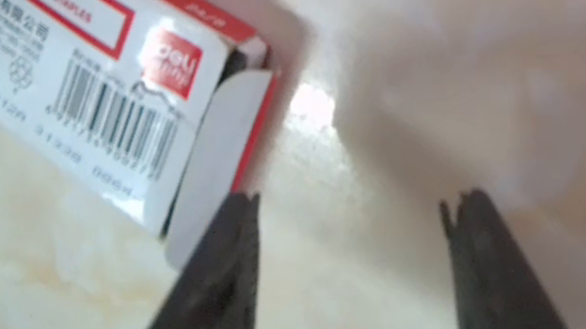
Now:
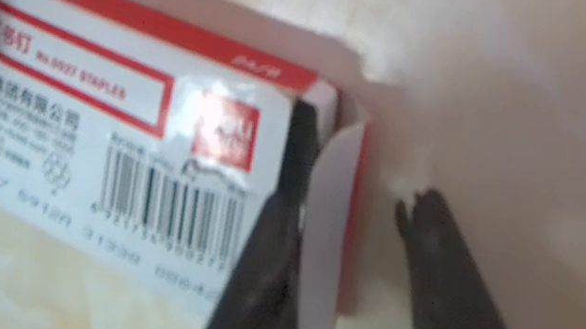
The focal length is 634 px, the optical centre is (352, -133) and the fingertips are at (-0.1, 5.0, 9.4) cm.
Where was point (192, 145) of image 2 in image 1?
[142, 70]
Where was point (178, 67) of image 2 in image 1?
[138, 3]
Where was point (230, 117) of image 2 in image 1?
[178, 52]
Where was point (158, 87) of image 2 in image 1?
[120, 18]
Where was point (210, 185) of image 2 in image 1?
[153, 105]
